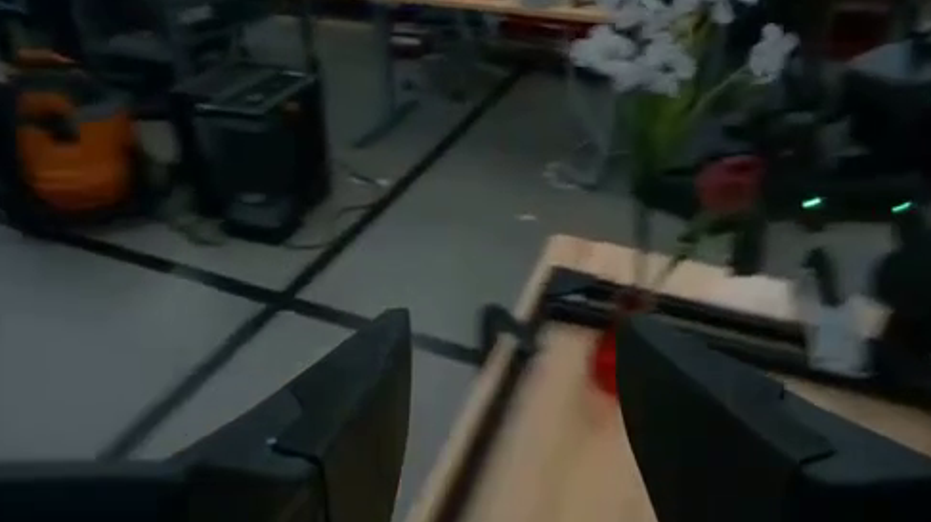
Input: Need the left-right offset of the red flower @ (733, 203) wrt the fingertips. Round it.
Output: It's 18 centimeters to the right.
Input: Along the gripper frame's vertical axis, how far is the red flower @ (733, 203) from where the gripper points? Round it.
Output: Move 8 centimeters down.
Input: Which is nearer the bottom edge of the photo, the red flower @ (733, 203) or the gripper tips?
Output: The gripper tips are nearer the bottom of the photo than the red flower @ (733, 203).
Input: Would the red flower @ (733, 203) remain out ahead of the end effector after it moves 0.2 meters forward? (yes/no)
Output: yes
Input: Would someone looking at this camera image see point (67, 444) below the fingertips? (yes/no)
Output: Yes.
